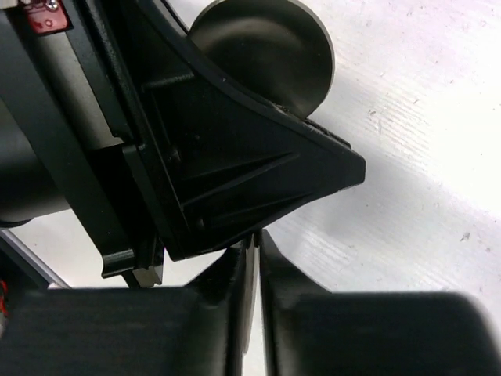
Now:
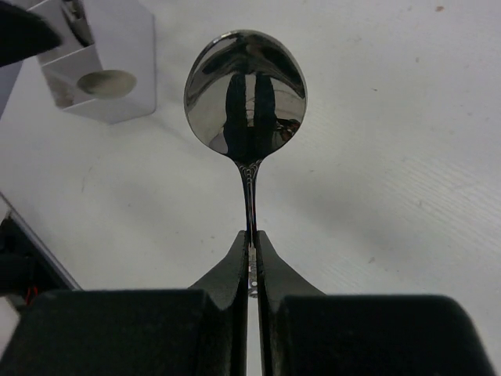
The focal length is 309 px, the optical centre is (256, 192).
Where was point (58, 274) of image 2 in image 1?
[29, 265]
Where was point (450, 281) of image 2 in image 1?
out of view
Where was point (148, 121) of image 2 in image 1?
hidden
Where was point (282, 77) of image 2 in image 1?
moved
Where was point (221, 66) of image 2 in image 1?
moved
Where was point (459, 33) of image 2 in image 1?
out of view
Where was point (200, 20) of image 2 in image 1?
out of view
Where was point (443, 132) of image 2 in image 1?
out of view
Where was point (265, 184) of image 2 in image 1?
hidden
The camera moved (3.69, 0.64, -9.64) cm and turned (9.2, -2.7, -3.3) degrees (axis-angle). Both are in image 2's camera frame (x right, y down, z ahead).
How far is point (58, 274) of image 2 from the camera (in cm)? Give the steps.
Same point in image 1: (29, 265)
Lens distortion: small
Without the rotation = (29, 265) rotated by (-9.2, 2.7, 3.3) degrees = (35, 303)
Shift in y = 303 - 274 = 29 px
Pixels from centre = 303 - 192 = 111 px
Depth = (focal length * move down - pixels from centre * move ahead) / shift = (309 * 0.64 - 111 * (-9.64)) / 29 = (197.76 - (-1070.04)) / 29 = 1267.8 / 29 = 43.7 cm
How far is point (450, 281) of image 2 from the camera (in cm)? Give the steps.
Same point in image 1: out of view, so can't triangulate
Estimated depth ~ 25.5 cm
